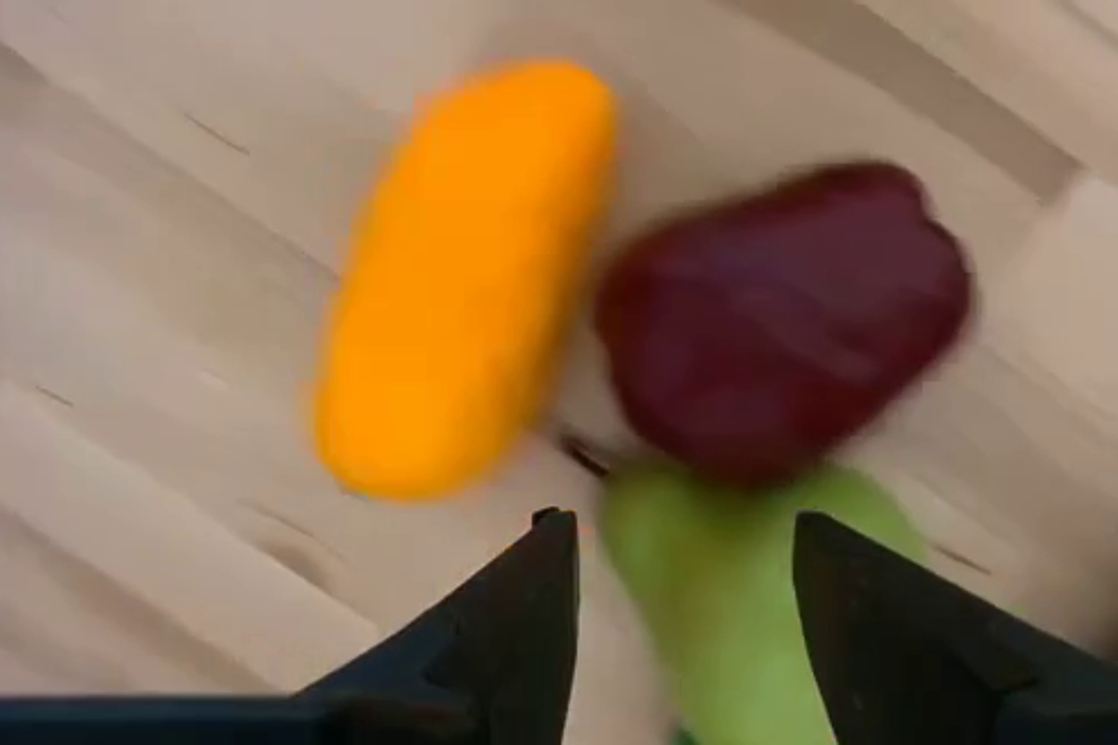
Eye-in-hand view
What is the depth value of the dark red apple at x=785, y=303 in centimeters?
=> 14.9 cm or so.
Before I do anything, I need to know how wide the dark red apple at x=785, y=303 is. Use centimeters.
=> It's about 7.8 cm across.
3 cm of clearance, enough for the yellow squash at x=478, y=223? Write 1 for yes and 0 for no.
=> 0
Okay, and how long is the yellow squash at x=478, y=223 in centimeters?
=> Approximately 11.0 cm.
What depth would a depth sensor at the camera report for the yellow squash at x=478, y=223 in centimeters?
=> Close to 16.6 cm.
Length of the straight line joining the dark red apple at x=785, y=303 and the larger pale green fruit at x=701, y=537 in centimeters?
=> Just about 6.0 cm.
